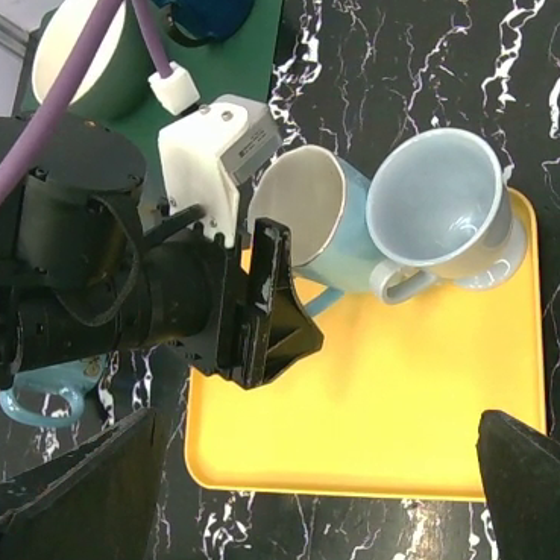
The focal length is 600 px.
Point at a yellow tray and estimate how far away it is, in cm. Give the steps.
Pixel: (372, 416)
Edges: (242, 489), (539, 321)
Apparent span = sqrt((539 - 242)^2 + (489 - 321)^2) = 341 px
Physical span: about 26.8 cm
Distance = focal length * physical span / apparent span = 600 * 26.8 / 341 = 47.2 cm
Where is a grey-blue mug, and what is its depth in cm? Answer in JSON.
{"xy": [311, 191], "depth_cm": 38.8}
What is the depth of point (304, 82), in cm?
56.0
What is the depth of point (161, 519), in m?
0.54
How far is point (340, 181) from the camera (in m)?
0.37
